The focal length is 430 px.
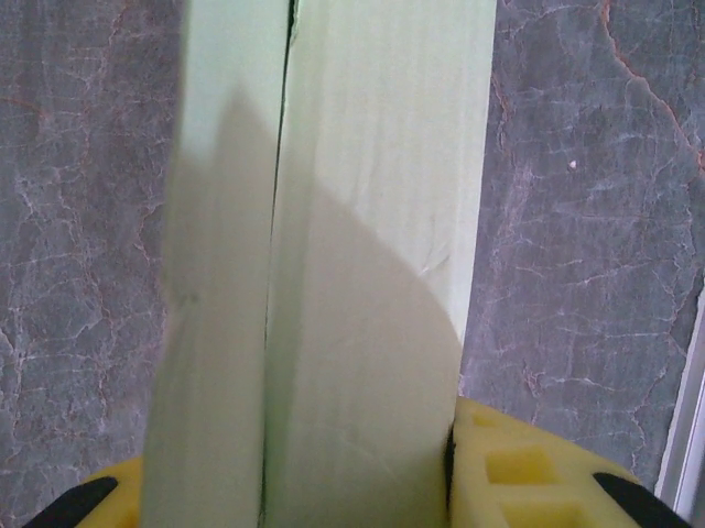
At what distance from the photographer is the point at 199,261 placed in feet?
0.197

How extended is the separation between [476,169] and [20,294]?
0.562ft

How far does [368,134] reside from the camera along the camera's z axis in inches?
2.73

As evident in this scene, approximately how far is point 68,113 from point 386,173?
0.510ft

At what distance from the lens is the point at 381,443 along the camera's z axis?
0.068m

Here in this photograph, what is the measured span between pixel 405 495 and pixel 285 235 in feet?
0.149

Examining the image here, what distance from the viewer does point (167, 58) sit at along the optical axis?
0.562 ft

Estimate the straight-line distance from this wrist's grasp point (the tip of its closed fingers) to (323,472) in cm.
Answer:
2.8

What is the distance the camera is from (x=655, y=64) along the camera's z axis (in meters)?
0.197

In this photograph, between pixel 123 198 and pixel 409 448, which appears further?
pixel 123 198

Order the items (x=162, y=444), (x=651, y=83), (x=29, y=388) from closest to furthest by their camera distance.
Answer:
1. (x=162, y=444)
2. (x=29, y=388)
3. (x=651, y=83)

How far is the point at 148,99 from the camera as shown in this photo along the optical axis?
0.557ft

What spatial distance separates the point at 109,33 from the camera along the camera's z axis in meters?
0.169

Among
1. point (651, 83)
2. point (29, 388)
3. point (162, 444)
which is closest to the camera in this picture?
point (162, 444)

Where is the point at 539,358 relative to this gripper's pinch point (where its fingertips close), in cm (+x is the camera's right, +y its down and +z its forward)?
(8.1, 0.5, 9.1)

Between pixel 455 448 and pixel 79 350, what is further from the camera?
pixel 79 350

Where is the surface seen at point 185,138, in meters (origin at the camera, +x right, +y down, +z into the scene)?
(-0.023, -0.018, 0.061)

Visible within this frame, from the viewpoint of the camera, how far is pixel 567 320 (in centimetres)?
18.7

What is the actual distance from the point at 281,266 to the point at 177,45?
0.490ft

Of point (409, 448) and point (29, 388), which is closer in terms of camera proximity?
point (409, 448)

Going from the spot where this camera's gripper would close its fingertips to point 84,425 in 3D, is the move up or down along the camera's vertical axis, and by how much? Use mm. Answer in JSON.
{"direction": "down", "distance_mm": 26}

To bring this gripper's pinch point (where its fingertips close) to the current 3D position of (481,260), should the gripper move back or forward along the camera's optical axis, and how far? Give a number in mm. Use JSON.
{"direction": "forward", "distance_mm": 90}

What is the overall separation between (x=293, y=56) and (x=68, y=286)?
143 millimetres

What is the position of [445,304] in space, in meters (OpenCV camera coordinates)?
(0.016, 0.007, 0.072)

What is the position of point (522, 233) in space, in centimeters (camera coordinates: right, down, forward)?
(7.6, -1.4, 18.6)

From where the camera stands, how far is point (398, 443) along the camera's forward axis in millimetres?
69

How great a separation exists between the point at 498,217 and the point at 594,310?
2.35 inches
